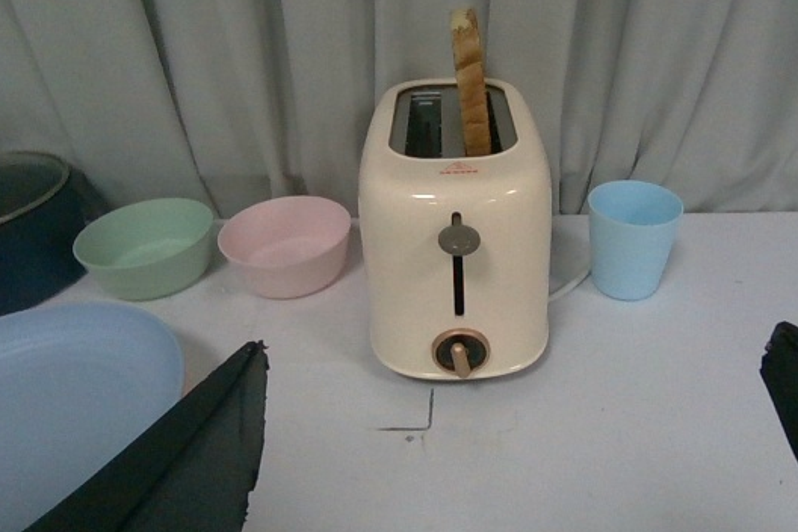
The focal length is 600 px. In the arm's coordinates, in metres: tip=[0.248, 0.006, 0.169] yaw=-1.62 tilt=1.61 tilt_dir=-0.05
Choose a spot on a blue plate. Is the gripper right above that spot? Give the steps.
Blue plate: at (47, 399)
Where the gripper would land: below the picture
Offset right in the picture ≈ -0.294 m
Offset up in the picture ≈ 0.228 m
Picture right, in the arm's axes = (cos(yaw), sin(yaw)) = (cos(-1.62), sin(-1.62)) = (-0.049, -0.999)
Picture up, in the arm's axes = (-sin(yaw), cos(yaw)) = (0.999, -0.049)
Move = offset right × picture right + offset up × picture up = -0.294 × (-0.049, -0.999) + 0.228 × (0.999, -0.049) = (0.242, 0.283) m
Target = tip + move = (0.248, 0.006) + (0.242, 0.283) = (0.490, 0.289) m
Distance to move = √(0.242² + 0.283²) = 0.372 m
Lined up (within 0.02 m)? 0.372 ≥ 0.02, so no
